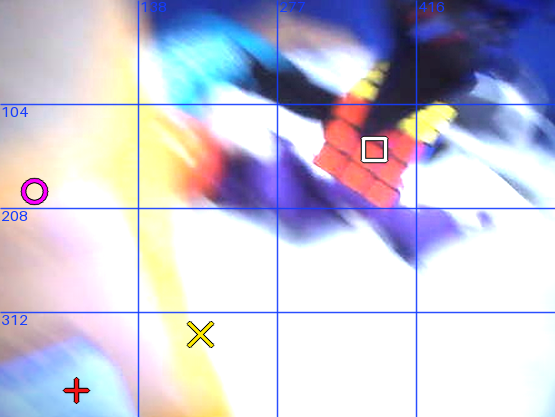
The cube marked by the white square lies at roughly 31.8 cm from the camera.
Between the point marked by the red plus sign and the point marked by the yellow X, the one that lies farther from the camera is the point marked by the yellow X.
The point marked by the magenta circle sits 14.4 cm from the camera.
